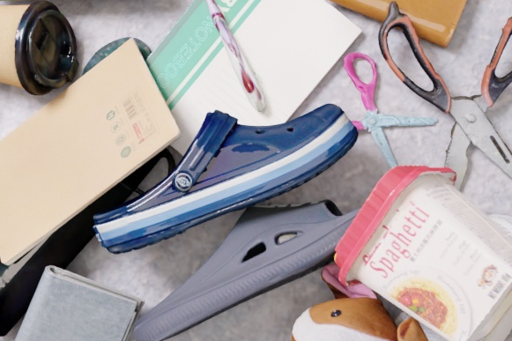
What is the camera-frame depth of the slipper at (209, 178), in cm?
73.9
